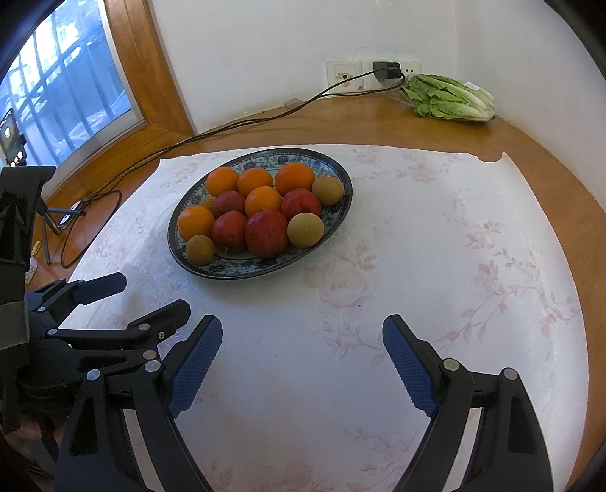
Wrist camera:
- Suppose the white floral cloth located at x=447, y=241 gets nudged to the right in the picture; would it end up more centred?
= no
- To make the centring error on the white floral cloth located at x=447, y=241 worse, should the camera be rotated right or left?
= left
